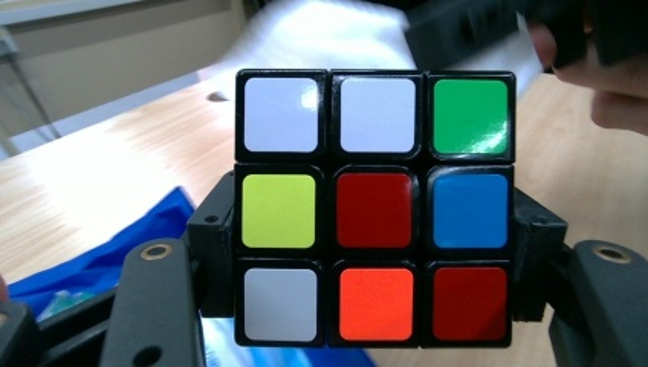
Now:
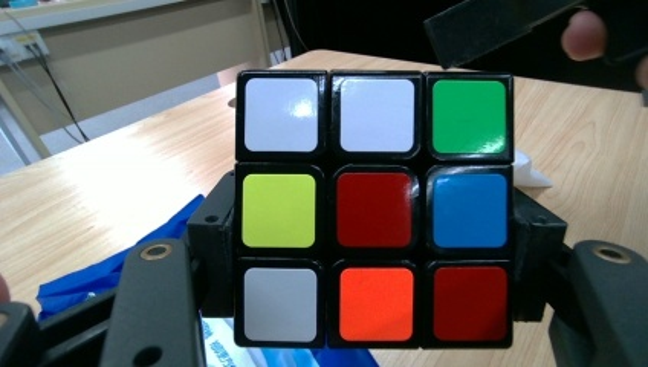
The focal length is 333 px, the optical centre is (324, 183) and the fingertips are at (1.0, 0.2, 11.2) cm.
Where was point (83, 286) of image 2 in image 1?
[52, 285]
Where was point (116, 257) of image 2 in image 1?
[88, 254]
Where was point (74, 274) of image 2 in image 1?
[42, 273]
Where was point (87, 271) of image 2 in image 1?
[57, 270]
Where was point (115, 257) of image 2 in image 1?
[86, 254]
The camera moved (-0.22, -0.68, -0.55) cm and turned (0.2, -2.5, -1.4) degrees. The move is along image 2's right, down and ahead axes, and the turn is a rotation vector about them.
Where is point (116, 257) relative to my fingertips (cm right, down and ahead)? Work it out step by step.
Match in image 1: (88, 254)
Lens distortion: small
Corrected for the turn = (88, 254) rotated by (-0.2, 2.5, 1.4) degrees = (107, 248)
Parallax in x = 107 - 116 = -9 px, too small to triangulate
Depth ≈ 21.3 cm
Right of the camera = (x - centre x) × depth / focal length = (116 - 324) × 21.3 / 333 = -13.3 cm
Down from the camera = (y - centre y) × depth / focal length = (257 - 183) × 21.3 / 333 = 4.7 cm
Offset = (right, down, depth) - fingertips = (-13.3, 4.7, 21.3) - (1.0, 0.2, 11.2) = (-14.3, 4.5, 10.1) cm
Between the fingers? no
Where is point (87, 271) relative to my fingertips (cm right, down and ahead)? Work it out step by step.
Match in image 1: (57, 270)
Lens distortion: small
Corrected for the turn = (57, 270) rotated by (-0.2, 2.5, 1.4) degrees = (78, 262)
Parallax in x = 78 - 87 = -9 px, too small to triangulate
Depth ≈ 20.5 cm
Right of the camera = (x - centre x) × depth / focal length = (87 - 324) × 20.5 / 333 = -14.6 cm
Down from the camera = (y - centre y) × depth / focal length = (271 - 183) × 20.5 / 333 = 5.4 cm
Offset = (right, down, depth) - fingertips = (-14.6, 5.4, 20.5) - (1.0, 0.2, 11.2) = (-15.6, 5.2, 9.3) cm
Between the fingers? no
